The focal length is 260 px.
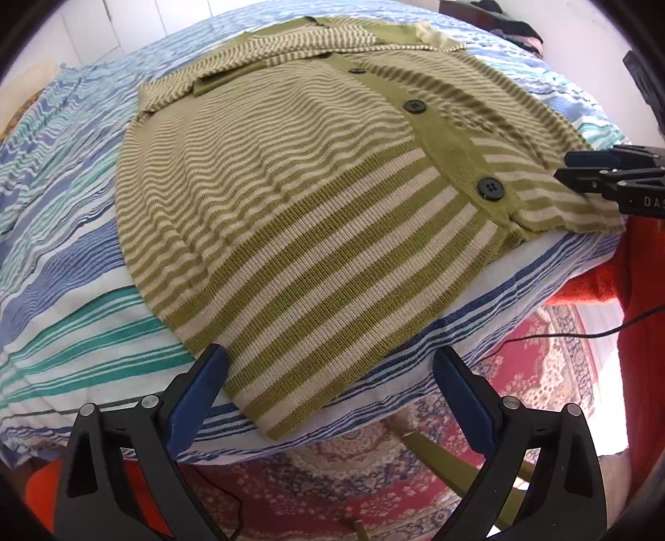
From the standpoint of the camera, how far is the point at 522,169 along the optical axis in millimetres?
117

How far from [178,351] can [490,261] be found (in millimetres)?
154

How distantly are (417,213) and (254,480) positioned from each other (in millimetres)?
628

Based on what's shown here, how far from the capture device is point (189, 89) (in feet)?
0.708

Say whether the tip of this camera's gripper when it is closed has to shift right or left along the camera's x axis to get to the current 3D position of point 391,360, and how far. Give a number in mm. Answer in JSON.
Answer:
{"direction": "right", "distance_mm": 27}

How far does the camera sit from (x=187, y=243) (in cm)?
11.1

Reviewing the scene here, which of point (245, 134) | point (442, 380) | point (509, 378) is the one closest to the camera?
point (442, 380)

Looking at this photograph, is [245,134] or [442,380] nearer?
[442,380]

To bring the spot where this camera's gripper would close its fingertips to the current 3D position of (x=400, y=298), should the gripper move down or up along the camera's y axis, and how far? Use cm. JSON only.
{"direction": "up", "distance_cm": 2.5}

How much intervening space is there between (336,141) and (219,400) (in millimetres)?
144

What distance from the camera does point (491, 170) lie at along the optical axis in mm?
118

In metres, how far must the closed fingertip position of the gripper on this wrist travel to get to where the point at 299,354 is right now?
0.038

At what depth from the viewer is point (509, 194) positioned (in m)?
0.110

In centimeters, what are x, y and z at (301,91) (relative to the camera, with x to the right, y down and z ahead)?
(-2.2, -14.0, 16.1)

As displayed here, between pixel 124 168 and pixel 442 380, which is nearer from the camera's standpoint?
pixel 442 380

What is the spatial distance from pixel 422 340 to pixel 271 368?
0.212 feet

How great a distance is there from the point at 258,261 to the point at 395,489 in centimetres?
60.0

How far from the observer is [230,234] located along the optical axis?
11.2 cm

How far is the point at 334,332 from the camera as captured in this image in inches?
3.76

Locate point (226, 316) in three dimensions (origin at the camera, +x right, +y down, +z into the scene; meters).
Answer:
(-0.044, 0.018, 0.102)

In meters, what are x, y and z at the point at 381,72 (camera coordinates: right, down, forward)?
(0.047, -0.181, 0.176)

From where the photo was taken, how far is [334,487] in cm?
41.9

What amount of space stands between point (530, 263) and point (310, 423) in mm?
140

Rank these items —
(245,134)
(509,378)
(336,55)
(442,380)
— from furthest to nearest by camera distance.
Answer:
(509,378), (336,55), (245,134), (442,380)

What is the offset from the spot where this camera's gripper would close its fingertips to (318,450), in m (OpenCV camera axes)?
(-0.023, 0.345, 0.328)

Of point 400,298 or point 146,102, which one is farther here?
point 146,102

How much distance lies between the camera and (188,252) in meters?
0.110
